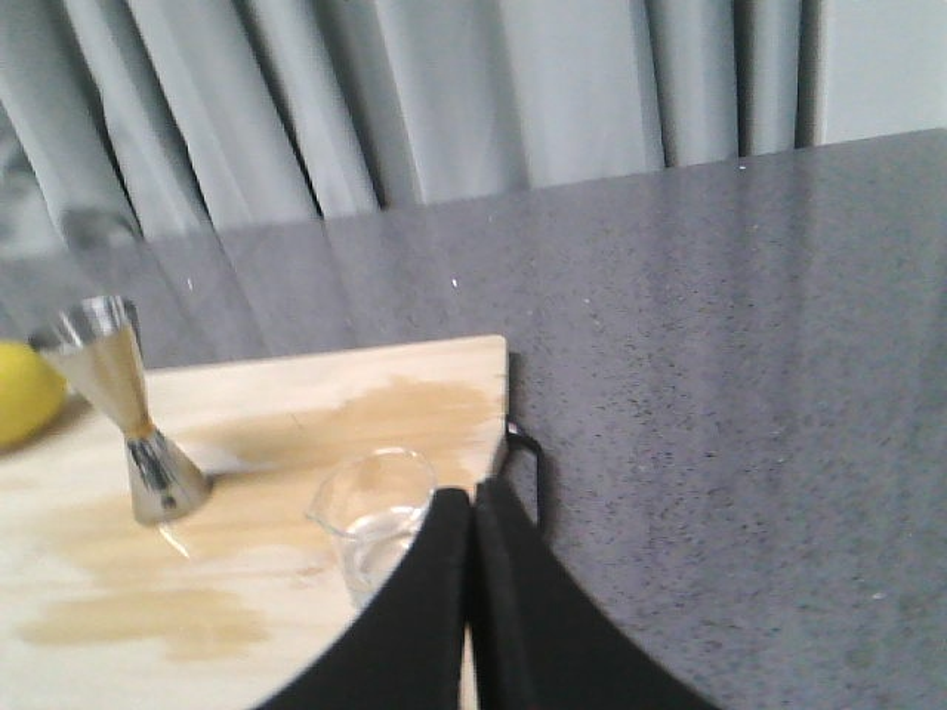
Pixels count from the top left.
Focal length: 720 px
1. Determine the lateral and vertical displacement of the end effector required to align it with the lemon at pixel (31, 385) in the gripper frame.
Left 26.9 cm; down 11.2 cm.
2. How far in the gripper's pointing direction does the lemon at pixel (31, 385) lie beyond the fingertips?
31.3 cm.
